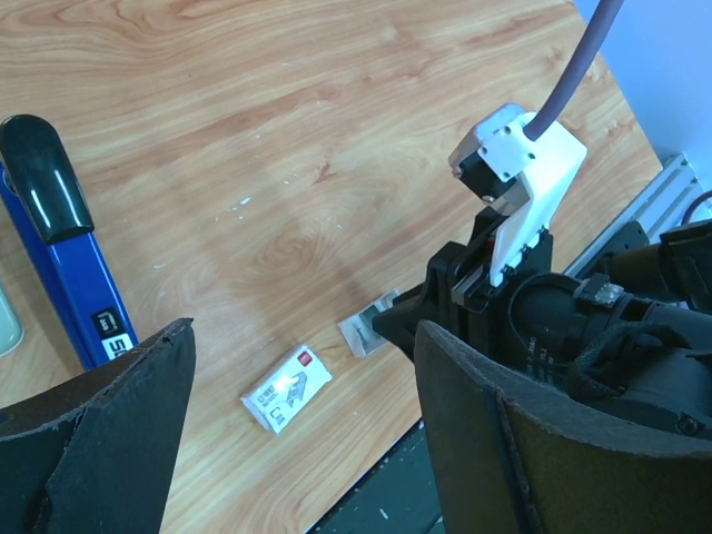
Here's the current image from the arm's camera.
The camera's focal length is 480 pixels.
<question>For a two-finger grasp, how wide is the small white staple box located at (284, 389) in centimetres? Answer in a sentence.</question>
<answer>I'd say 3.1 centimeters.</answer>
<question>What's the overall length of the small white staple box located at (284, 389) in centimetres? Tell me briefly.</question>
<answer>Around 5.6 centimeters, longest side.</answer>
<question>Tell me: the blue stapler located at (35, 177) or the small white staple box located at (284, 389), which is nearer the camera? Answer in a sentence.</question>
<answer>It looks like the blue stapler is nearer.</answer>
